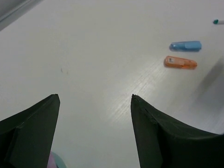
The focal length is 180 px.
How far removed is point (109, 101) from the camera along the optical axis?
1.490 ft

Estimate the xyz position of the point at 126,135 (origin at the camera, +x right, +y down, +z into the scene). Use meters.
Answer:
(0.033, 0.121, 0.432)

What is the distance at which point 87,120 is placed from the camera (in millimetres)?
436

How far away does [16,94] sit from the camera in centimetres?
44.1

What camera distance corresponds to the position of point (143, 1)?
22.01 inches

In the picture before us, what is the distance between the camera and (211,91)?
1.586ft

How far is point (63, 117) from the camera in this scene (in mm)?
434

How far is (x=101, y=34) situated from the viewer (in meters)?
0.511

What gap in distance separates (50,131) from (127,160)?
1.075 ft

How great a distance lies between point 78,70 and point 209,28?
0.406m

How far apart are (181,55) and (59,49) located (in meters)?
0.337

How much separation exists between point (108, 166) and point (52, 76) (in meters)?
0.255

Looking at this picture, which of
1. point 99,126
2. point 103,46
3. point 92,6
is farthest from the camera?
point 92,6

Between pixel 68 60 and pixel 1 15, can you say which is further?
pixel 1 15

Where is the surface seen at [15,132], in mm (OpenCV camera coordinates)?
(-42, 21, 76)

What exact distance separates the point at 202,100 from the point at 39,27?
0.483m

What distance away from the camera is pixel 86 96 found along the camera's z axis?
0.454 m

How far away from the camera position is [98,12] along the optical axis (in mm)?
535

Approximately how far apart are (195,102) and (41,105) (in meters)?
0.440

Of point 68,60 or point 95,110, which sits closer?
point 95,110

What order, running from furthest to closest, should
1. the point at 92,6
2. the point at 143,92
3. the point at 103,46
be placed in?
the point at 92,6
the point at 103,46
the point at 143,92

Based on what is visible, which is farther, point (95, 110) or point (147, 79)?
point (147, 79)

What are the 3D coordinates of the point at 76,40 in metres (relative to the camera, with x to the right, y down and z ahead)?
(-0.100, -0.123, 0.500)
